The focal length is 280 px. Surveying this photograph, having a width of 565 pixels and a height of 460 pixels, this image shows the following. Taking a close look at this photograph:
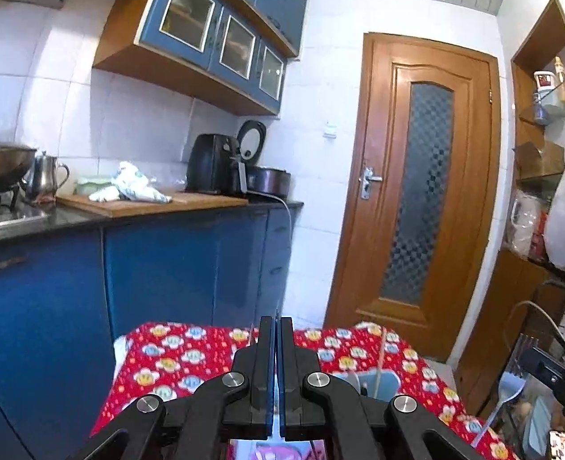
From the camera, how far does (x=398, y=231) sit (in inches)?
56.92

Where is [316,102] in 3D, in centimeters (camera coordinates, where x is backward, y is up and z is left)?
(-155.7, 78.4, -20.7)

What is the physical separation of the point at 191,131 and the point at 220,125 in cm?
24.9

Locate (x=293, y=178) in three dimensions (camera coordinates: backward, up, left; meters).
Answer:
(-1.667, 0.315, -0.065)

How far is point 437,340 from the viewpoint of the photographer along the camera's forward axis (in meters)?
1.397

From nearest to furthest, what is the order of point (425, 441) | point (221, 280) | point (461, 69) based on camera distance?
point (425, 441) → point (221, 280) → point (461, 69)

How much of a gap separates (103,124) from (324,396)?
3.990 feet

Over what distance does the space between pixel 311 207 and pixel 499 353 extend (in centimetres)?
131.9

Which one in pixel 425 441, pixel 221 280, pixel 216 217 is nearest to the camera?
pixel 425 441

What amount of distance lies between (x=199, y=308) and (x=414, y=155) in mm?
1317

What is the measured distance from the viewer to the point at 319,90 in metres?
1.542

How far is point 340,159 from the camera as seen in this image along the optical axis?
154.4 centimetres

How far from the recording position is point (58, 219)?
44.1 cm

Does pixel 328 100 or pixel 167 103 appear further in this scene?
pixel 328 100

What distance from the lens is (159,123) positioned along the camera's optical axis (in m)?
1.176

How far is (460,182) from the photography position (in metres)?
1.285

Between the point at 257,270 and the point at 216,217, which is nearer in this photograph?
the point at 216,217

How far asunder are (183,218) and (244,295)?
58.6 centimetres

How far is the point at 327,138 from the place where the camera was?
1.560 metres

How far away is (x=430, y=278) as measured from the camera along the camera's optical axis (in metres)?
1.402

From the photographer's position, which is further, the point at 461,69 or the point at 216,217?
the point at 461,69

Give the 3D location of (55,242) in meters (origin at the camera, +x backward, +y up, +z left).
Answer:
(-0.414, -0.014, 0.454)

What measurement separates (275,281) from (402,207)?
836mm
